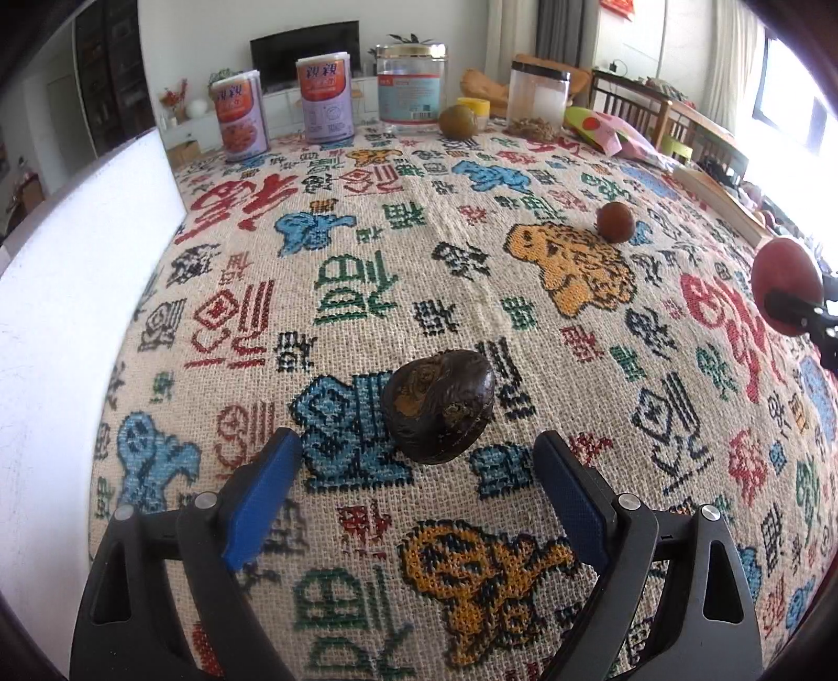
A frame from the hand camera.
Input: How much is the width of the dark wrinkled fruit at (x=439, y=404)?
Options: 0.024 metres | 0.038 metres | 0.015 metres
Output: 0.038 metres
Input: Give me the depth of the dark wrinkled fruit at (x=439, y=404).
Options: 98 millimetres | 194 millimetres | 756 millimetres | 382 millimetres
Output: 98 millimetres
